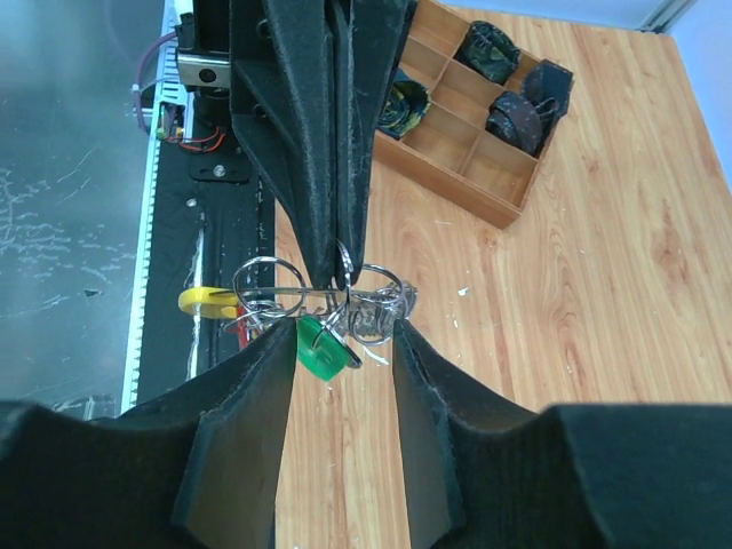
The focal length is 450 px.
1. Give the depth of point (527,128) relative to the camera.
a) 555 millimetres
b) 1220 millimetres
a
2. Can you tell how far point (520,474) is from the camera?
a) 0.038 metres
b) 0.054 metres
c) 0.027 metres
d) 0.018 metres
a
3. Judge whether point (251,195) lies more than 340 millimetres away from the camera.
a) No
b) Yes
b
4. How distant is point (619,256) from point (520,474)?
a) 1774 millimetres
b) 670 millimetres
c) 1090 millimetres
b
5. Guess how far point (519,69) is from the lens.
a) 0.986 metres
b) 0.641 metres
b
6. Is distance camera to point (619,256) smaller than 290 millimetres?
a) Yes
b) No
b
